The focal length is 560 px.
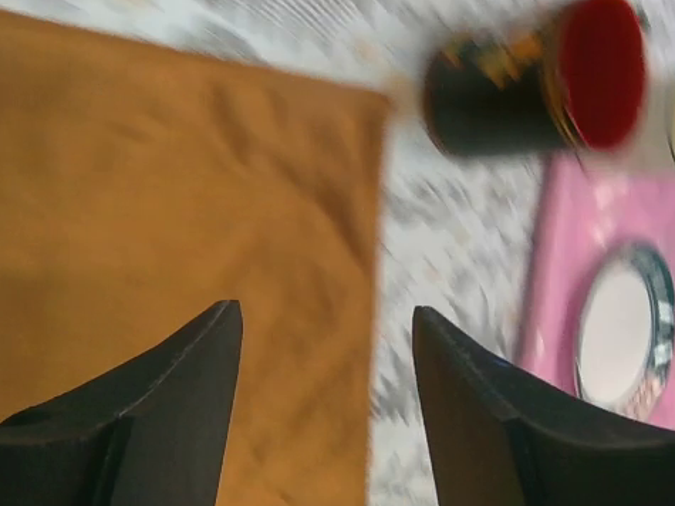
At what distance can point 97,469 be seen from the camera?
2.44 inches

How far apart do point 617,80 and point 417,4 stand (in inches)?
5.71

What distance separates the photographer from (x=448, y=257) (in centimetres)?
43.2

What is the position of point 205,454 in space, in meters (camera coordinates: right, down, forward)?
(-0.027, 0.041, 0.114)

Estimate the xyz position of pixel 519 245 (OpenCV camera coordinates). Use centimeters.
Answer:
(15.8, -0.7, 48.5)

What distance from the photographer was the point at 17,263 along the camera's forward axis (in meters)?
0.254

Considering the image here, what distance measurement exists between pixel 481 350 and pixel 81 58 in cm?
24.4

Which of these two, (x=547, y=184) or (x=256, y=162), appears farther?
(x=547, y=184)

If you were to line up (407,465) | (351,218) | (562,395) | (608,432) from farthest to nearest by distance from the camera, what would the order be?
(407,465), (351,218), (562,395), (608,432)

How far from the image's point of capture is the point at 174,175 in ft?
0.965

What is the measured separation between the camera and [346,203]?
363 millimetres

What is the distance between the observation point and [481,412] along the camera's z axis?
0.278ft

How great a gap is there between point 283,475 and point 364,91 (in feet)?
0.828

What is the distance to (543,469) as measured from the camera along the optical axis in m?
0.061

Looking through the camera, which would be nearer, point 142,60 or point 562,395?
point 562,395

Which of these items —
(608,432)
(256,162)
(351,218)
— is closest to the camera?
(608,432)

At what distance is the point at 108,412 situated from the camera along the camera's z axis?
7.6 centimetres

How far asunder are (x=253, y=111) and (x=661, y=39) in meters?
0.529

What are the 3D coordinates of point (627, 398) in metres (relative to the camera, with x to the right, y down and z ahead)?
(0.312, 0.157, 0.601)

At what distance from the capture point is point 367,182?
0.372 metres

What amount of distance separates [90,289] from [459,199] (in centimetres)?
27.7

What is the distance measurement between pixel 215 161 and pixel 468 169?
215mm

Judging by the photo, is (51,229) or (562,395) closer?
(562,395)
